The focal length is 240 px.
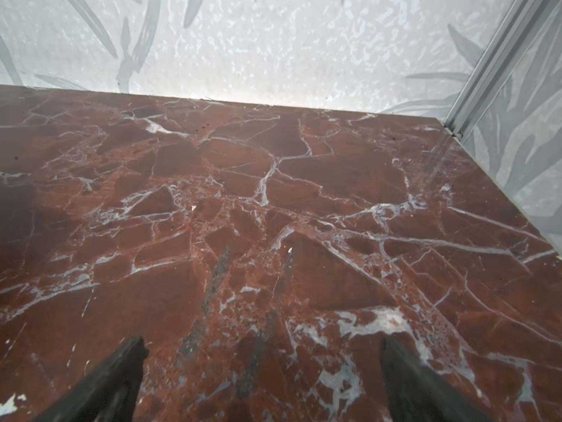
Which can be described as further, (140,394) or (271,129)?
(271,129)

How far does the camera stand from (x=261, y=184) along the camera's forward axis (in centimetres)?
26.2

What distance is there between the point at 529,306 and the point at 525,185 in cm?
23.0

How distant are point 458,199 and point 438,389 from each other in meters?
0.265

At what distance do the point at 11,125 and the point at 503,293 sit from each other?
57.7 cm

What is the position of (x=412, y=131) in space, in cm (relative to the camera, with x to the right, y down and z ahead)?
(19.5, -11.2, 37.8)

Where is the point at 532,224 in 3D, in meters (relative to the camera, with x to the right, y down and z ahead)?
(0.252, 0.012, 0.264)

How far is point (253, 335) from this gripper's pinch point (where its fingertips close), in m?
0.071

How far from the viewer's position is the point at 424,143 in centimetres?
35.7

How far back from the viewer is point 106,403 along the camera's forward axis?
0.219 feet

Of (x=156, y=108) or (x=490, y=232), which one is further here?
(x=156, y=108)

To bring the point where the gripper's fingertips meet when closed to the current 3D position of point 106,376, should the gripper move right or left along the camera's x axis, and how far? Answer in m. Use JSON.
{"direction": "left", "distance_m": 0.043}

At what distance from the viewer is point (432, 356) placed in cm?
16.6

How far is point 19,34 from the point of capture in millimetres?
358

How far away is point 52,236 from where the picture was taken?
188mm

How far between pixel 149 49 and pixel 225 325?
1.430 ft

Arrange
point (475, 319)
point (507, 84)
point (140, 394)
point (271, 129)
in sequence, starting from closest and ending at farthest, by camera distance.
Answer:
point (140, 394) → point (475, 319) → point (271, 129) → point (507, 84)

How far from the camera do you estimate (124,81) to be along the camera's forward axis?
409 mm

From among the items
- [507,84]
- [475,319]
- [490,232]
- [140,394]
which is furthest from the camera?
[507,84]

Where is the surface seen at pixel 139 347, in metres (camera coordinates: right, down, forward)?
(-0.054, 0.049, 0.086)

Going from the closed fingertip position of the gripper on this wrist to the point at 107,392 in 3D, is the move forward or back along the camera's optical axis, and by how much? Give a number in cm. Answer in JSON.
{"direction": "back", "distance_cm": 2.7}

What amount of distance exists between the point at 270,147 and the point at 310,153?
0.053 metres

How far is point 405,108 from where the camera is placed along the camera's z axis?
449mm

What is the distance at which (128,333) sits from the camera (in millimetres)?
148

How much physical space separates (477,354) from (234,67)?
447mm

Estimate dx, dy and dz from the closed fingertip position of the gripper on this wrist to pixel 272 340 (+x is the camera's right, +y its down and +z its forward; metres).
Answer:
(0.003, 0.030, 0.065)

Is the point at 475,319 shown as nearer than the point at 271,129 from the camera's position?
Yes
